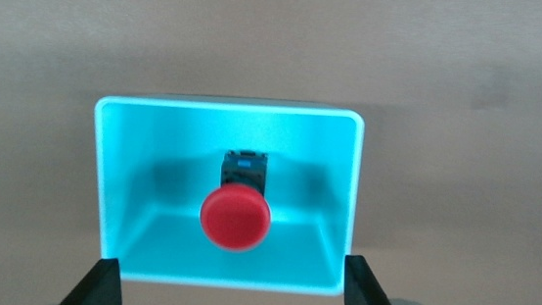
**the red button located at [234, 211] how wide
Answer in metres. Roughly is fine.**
0.04 m

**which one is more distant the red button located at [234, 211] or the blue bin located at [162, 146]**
Farther: the blue bin

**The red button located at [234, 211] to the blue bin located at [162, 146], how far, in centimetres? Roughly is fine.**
About 10 cm apart.

